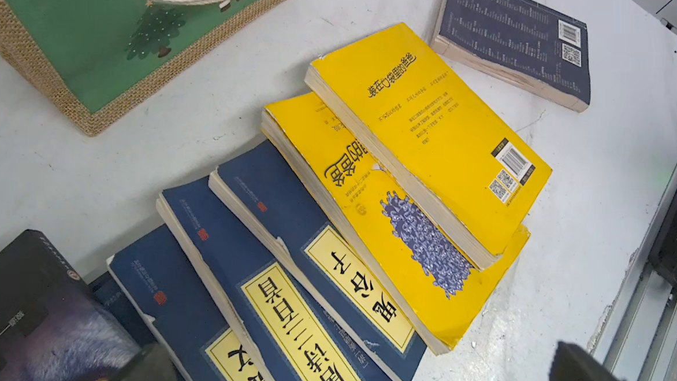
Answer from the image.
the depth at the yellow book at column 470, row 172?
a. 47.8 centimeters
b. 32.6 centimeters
b.

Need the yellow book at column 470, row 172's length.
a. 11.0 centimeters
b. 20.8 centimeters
b.

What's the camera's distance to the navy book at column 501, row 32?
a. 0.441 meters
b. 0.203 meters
a.

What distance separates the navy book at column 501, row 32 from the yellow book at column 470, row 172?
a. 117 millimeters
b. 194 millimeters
b.

